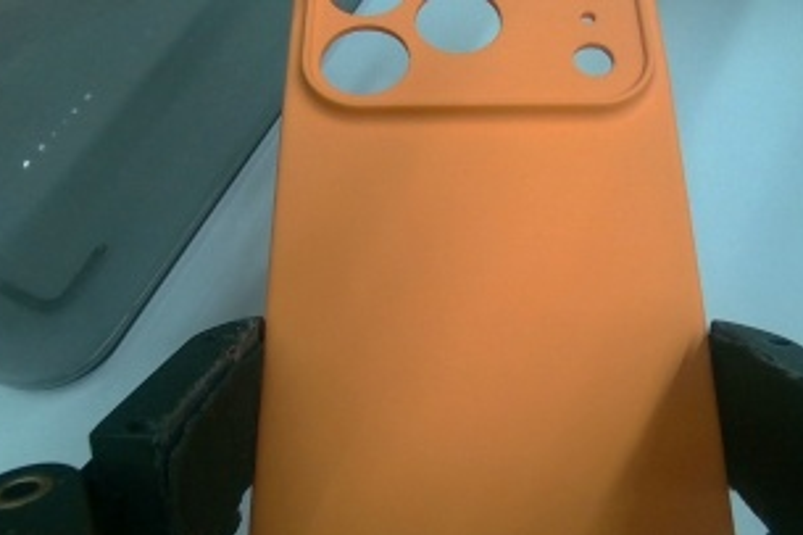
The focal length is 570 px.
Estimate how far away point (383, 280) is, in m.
0.09
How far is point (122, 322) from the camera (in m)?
0.15
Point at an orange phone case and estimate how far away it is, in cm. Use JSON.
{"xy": [491, 494], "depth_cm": 7.9}
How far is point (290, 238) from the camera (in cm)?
9.0
